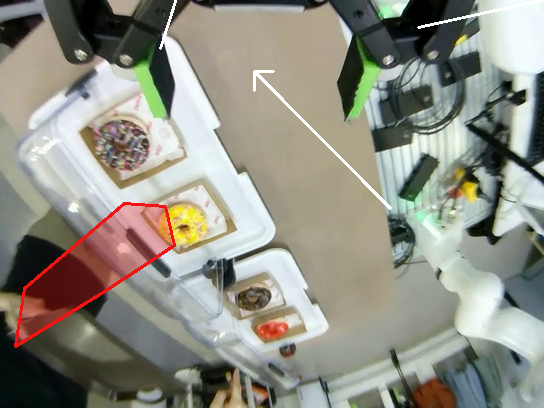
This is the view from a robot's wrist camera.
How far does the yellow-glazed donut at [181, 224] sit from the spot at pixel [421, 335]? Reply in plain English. The segment joining the spot at pixel [421, 335] and the yellow-glazed donut at [181, 224] has a length of 3.569 m.
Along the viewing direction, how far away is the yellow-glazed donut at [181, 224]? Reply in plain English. The depth at the yellow-glazed donut at [181, 224] is 0.574 m.
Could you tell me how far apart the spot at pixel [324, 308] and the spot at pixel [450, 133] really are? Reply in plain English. The estimated distance from the spot at pixel [450, 133] to the spot at pixel [324, 308] is 0.622 m.
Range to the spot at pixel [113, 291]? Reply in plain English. The distance between the camera and the spot at pixel [113, 291] comes out to 1.858 m.
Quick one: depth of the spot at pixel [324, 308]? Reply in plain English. The distance from the camera to the spot at pixel [324, 308] is 0.867 m.
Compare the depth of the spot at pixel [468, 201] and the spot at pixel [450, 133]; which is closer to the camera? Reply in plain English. From the camera's viewpoint, the closer of the spot at pixel [468, 201] and the spot at pixel [450, 133] is the spot at pixel [450, 133].
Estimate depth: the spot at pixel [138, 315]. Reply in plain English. Judging by eye, the spot at pixel [138, 315] is 2.052 m from the camera.
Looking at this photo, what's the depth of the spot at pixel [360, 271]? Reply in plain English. Relative to the camera, the spot at pixel [360, 271] sits at a depth of 0.790 m.
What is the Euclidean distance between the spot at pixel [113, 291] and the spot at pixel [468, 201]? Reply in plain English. The straight-line distance between the spot at pixel [113, 291] and the spot at pixel [468, 201] is 2.081 m.
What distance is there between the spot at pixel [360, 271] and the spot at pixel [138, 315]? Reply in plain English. As the crow flies, the spot at pixel [360, 271] to the spot at pixel [138, 315] is 1.877 m.
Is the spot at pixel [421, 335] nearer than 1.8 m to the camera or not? nope
